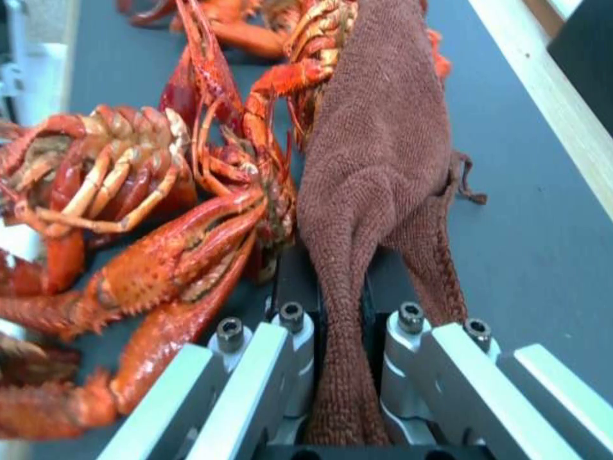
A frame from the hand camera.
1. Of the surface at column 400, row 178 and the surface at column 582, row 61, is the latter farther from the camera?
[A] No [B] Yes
[B] Yes
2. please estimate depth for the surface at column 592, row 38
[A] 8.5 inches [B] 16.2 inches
[B] 16.2 inches
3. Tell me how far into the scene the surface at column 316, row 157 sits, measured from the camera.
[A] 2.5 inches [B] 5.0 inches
[B] 5.0 inches
